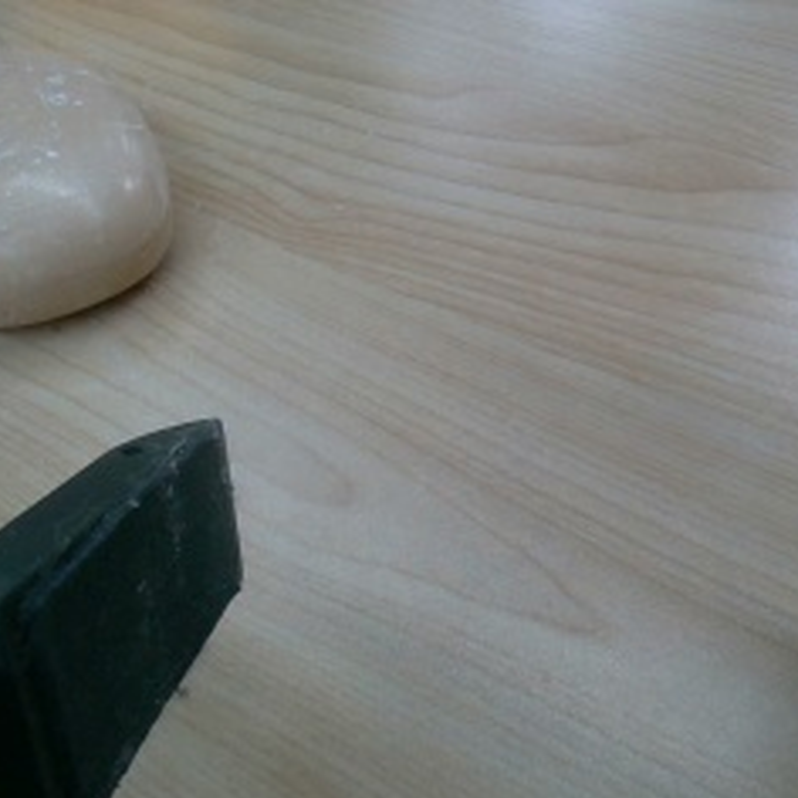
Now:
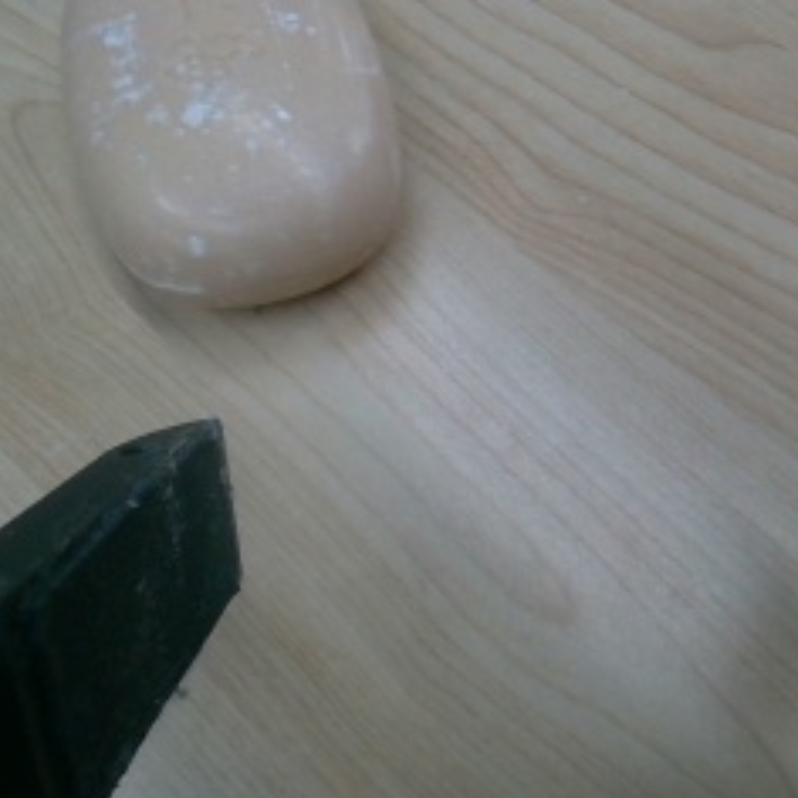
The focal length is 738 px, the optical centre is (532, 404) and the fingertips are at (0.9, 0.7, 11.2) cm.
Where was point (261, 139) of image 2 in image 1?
[33, 171]
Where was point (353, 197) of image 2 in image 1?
[120, 206]
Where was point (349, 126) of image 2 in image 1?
[113, 157]
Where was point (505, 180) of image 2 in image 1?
[273, 207]
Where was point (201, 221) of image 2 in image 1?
out of view
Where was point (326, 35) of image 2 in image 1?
[92, 105]
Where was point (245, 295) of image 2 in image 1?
[33, 302]
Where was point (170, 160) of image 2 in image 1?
out of view
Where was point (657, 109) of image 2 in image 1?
[399, 142]
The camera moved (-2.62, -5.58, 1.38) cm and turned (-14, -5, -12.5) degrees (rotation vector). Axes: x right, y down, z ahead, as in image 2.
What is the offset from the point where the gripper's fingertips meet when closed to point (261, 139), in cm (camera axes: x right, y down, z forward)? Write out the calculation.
In image 1: (33, 171)
Lens distortion: small
With the camera's turn undone = (33, 171) rotated by (14, 5, 12.5) degrees = (149, -138)
Parallax in y = -138 - 139 = -277 px
Pixels from centre = -138 - 404 = -542 px
Depth = (focal length × move down - pixels from centre × move ahead) / parallax = (738 × (-5.58) - (-542) × 1.38) / (-277) = (-4118.04 - (-747.96)) / (-277) = -3370.08 / (-277) = 12.2 cm
Right of the camera = (x - centre x) × depth / focal length = (261 - 532) × 12.2 / 738 = -4.5 cm
Down from the camera = (y - centre y) × depth / focal length = (139 - 404) × 12.2 / 738 = -4.4 cm
Offset = (right, down, depth) - fingertips = (-4.5, -4.4, 12.2) - (0.9, 0.7, 11.2) = (-5.4, -5.1, 1.0) cm
Between the fingers? no
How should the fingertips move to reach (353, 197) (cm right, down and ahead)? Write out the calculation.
In image 1: (120, 206)
Lens distortion: small
With the camera's turn undone = (120, 206) rotated by (14, 5, 12.5) degrees = (234, -78)
Parallax in y = -78 - 197 = -275 px
Pixels from centre = -78 - 404 = -482 px
Depth = (focal length × move down - pixels from centre × move ahead) / parallax = (738 × (-5.58) - (-482) × 1.38) / (-275) = (-4118.04 - (-665.16)) / (-275) = -3452.88 / (-275) = 12.6 cm
Right of the camera = (x - centre x) × depth / focal length = (353 - 532) × 12.6 / 738 = -3.1 cm
Down from the camera = (y - centre y) × depth / focal length = (197 - 404) × 12.6 / 738 = -3.5 cm
Offset = (right, down, depth) - fingertips = (-3.1, -3.5, 12.6) - (0.9, 0.7, 11.2) = (-4.0, -4.2, 1.4) cm
Between the fingers? no
